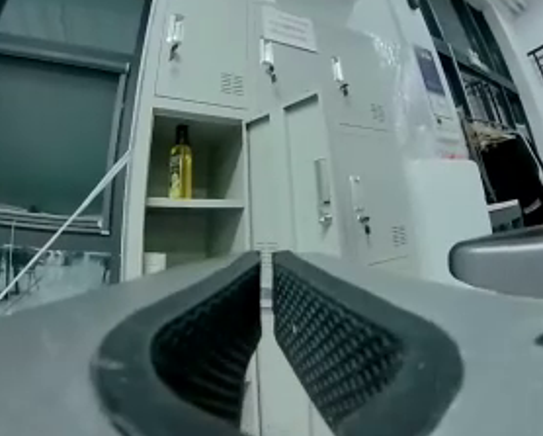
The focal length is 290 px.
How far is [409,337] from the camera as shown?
66 millimetres

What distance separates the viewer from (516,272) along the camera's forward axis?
14.3 cm

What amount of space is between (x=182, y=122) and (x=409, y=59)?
2.12 metres

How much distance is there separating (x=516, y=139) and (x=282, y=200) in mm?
2706

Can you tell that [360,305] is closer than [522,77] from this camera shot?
Yes

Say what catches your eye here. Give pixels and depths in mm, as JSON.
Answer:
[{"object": "bottle", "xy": [178, 167], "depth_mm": 746}]

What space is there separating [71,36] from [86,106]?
47.9 centimetres

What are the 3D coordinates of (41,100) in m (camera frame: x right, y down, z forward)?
(-1.099, -0.471, 1.109)

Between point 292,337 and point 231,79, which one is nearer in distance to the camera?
point 292,337

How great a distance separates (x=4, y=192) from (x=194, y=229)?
89.7cm

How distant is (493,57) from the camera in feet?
12.87

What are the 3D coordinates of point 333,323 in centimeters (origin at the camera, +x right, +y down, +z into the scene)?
(1.8, 3.2, 9.3)

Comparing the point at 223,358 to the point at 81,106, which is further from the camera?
the point at 81,106

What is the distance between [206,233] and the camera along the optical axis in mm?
1106

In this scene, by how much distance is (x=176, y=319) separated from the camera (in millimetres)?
79

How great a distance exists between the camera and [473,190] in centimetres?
120.3

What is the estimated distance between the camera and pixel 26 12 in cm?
106.7

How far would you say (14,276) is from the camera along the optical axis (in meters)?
1.03
